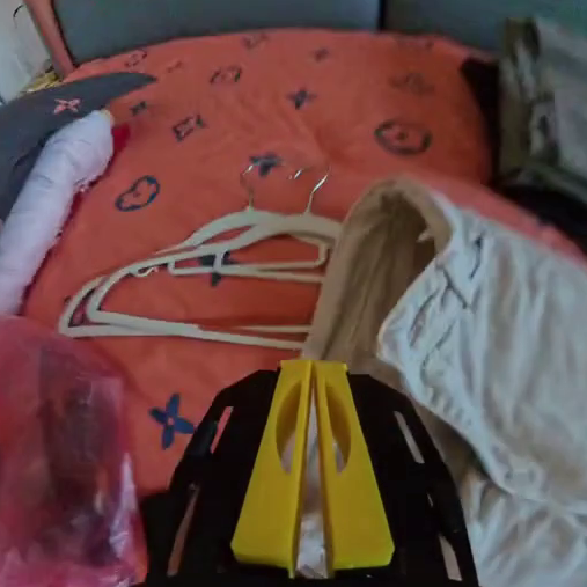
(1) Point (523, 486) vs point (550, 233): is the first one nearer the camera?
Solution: Yes
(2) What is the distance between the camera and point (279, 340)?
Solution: Estimated at 332 mm.
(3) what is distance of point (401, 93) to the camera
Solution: That's 527 mm.
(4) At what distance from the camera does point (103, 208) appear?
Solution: Looks like 489 mm.
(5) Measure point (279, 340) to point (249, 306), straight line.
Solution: About 55 mm apart.
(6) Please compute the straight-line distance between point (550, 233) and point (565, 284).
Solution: I'd say 100 mm.
